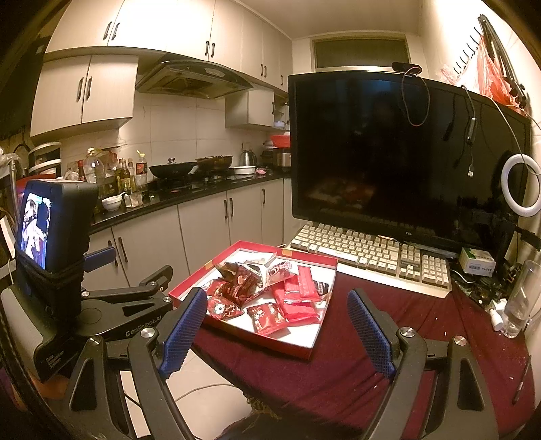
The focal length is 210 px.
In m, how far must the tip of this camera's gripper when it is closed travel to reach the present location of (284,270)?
0.235

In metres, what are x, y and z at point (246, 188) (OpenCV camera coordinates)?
(-0.214, -0.315, 1.469)

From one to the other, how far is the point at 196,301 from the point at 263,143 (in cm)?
251.7

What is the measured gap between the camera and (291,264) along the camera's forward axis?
0.380m

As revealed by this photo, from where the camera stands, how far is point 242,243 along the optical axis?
536 mm

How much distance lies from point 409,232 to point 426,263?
0.102 m

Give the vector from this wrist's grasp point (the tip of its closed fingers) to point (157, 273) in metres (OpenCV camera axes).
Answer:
(-0.108, 0.001, 0.036)

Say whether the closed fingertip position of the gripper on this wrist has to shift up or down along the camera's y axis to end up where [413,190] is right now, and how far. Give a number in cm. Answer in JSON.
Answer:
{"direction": "up", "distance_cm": 14.2}

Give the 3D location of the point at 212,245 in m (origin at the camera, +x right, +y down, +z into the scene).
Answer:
(-0.403, 0.086, 1.272)

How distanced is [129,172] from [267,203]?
112.0 cm

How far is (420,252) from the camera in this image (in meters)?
0.460

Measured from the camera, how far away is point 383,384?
0.190m

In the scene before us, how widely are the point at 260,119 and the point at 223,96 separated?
0.450 metres

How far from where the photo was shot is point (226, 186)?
1.289 meters

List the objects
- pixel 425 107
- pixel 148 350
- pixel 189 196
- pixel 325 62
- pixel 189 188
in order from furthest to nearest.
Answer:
pixel 325 62 > pixel 189 188 > pixel 189 196 > pixel 425 107 > pixel 148 350

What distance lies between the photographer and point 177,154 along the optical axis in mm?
1432

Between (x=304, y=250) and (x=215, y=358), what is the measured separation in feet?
1.149

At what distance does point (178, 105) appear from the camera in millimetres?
1307

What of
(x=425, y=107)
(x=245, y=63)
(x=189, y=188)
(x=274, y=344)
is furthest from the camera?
(x=245, y=63)

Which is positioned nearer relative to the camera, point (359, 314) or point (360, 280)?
point (359, 314)

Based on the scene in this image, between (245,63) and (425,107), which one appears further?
(245,63)

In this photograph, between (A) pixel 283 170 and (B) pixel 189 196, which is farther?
(A) pixel 283 170

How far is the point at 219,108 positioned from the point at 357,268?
189.8 cm

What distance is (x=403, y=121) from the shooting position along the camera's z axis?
1.228 feet

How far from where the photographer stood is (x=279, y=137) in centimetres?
181.5

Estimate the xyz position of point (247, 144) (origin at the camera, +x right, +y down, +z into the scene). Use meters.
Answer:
(-0.313, -0.955, 2.124)

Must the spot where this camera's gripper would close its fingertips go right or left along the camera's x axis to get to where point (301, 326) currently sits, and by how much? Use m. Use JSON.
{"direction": "right", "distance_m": 0.040}
